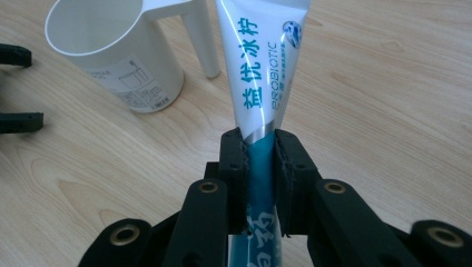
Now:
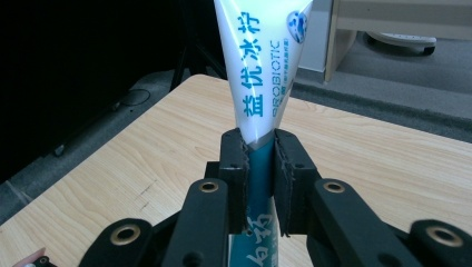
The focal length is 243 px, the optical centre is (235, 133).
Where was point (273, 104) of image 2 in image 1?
moved
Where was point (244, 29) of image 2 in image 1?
moved
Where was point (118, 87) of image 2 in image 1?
out of view
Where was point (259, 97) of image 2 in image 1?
moved
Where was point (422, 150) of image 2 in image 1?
out of view
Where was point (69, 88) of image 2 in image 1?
out of view
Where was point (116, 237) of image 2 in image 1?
on the gripper
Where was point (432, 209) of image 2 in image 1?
out of view
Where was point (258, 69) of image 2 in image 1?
moved
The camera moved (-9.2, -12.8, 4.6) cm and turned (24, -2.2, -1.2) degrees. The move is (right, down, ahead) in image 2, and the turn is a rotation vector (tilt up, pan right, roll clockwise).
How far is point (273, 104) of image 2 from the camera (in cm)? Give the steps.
Match in image 1: it moved, so can't triangulate
Depth ≈ 8.9 cm
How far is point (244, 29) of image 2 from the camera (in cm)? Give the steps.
Match in image 1: it moved, so can't triangulate
Depth ≈ 8.1 cm
